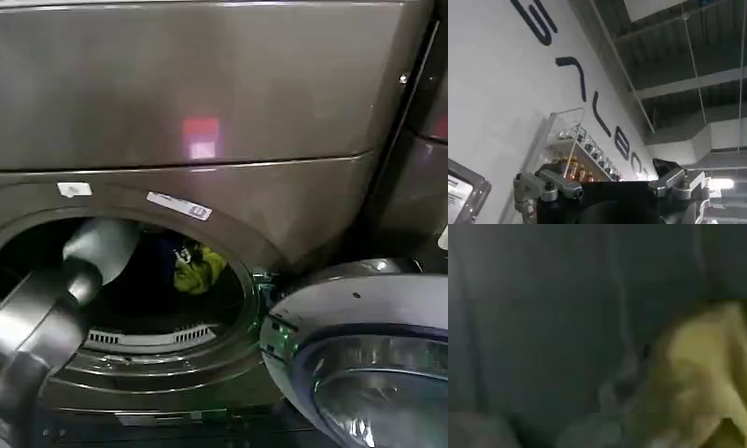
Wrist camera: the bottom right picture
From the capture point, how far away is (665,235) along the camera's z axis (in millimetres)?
272

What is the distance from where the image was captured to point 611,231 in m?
0.283

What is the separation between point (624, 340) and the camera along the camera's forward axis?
29.3 cm

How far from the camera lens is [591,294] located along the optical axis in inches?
11.70
